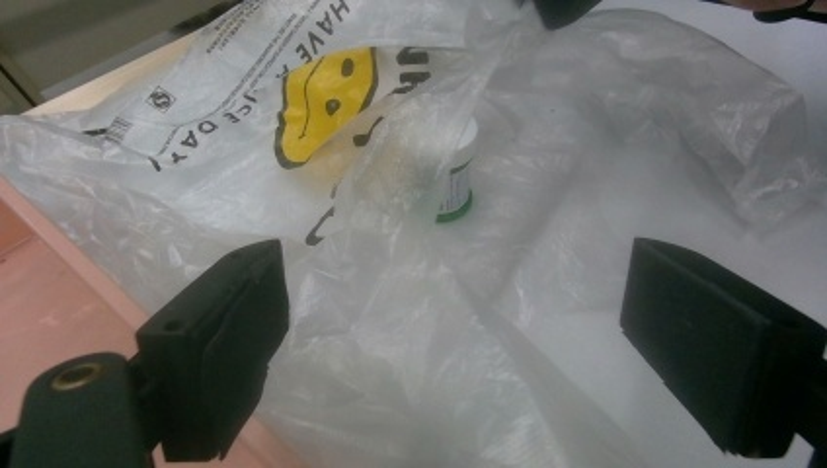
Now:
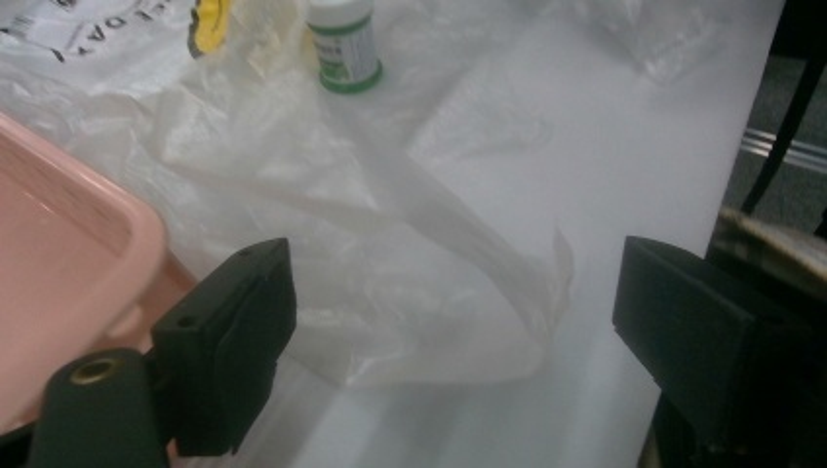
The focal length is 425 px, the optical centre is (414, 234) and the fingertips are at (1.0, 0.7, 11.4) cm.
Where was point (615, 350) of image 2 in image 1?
out of view
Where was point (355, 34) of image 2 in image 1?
[457, 173]
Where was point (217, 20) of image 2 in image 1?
[305, 127]
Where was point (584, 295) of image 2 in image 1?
out of view
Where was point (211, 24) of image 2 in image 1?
[299, 131]
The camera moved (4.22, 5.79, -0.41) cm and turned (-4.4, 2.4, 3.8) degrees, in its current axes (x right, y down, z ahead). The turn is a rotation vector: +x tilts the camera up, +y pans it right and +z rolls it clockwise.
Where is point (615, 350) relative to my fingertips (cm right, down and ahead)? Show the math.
Same point in image 1: out of view, so can't triangulate
Depth ~ 16.7 cm
Right of the camera = (x - centre x) * depth / focal length = (615 - 414) * 16.7 / 425 = 7.9 cm
Down from the camera = (y - centre y) * depth / focal length = (350 - 234) * 16.7 / 425 = 4.6 cm
Offset = (right, down, depth) - fingertips = (7.9, 4.6, 16.7) - (1.0, 0.7, 11.4) = (6.9, 3.9, 5.3) cm
Is that point where the fingertips would close? no
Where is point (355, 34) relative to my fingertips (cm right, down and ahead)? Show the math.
Same point in image 1: (457, 173)
Lens distortion: small
Without the rotation = (457, 173) rotated by (4.4, -2.4, -3.8) degrees = (434, 137)
Parallax in y = 137 - 34 = 103 px
Pixels from centre = 137 - 234 = -97 px
Depth = (focal length * move down - pixels from centre * move ahead) / parallax = (425 * 5.79 - (-97) * (-0.41)) / 103 = (2460.75 - 39.77) / 103 = 2420.98 / 103 = 23.5 cm
Right of the camera ~ -3.2 cm
Down from the camera ~ -11.2 cm
Offset = (right, down, depth) - fingertips = (-3.2, -11.2, 23.5) - (1.0, 0.7, 11.4) = (-4.2, -11.9, 12.1) cm
Is that point where the fingertips would close? no
